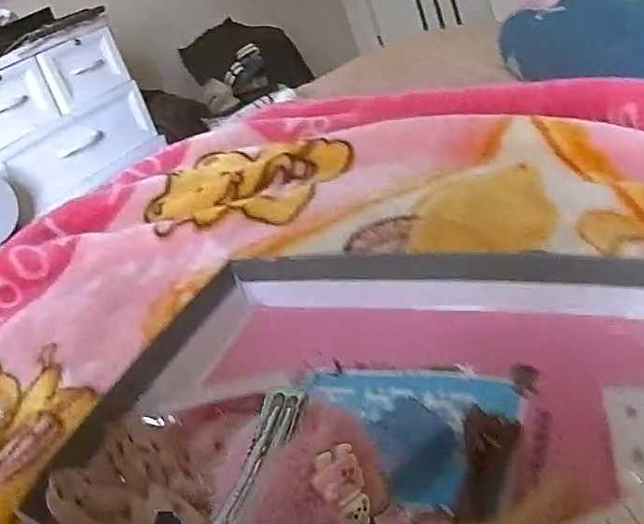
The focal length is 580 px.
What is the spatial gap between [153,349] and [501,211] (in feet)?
0.937

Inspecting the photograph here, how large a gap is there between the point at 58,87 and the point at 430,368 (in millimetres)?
1442

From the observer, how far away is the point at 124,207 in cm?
61.3

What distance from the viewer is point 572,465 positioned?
0.731ft

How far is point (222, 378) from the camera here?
344 millimetres

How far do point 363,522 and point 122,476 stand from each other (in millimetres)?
188

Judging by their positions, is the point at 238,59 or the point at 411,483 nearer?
the point at 411,483

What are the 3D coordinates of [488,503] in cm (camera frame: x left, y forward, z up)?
(-6.7, 20.5, -9.1)

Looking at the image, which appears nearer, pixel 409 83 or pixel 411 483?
pixel 411 483

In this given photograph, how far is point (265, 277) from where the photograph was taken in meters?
0.395

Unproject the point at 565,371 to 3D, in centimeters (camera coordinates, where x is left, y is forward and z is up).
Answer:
(-12.7, 27.6, -5.1)

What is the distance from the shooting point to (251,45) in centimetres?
218.4

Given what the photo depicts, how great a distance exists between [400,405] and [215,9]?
250.7 cm

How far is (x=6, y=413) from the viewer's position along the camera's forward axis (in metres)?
0.389

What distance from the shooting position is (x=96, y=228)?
1.950 ft

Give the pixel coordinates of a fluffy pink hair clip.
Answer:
(297, 523)

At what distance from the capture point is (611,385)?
25.9 cm

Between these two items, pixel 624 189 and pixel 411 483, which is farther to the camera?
pixel 624 189
